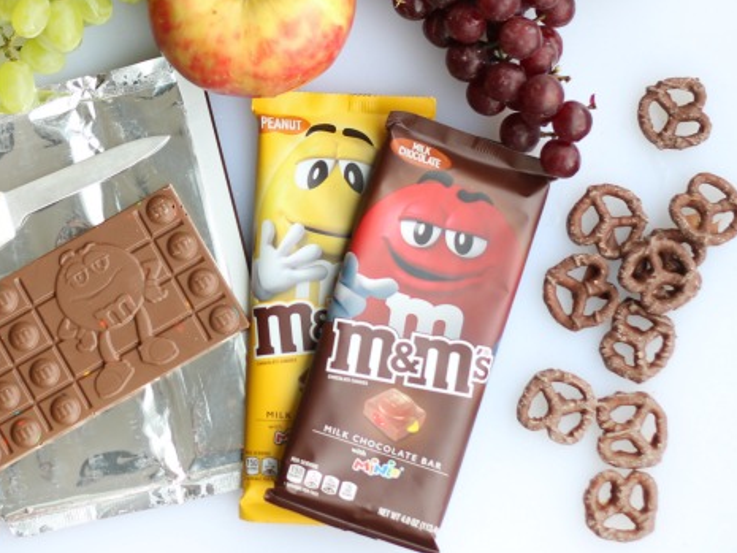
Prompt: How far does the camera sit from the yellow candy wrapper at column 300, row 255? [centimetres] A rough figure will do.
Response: 69cm

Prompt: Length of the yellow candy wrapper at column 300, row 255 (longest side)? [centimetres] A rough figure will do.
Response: 20cm

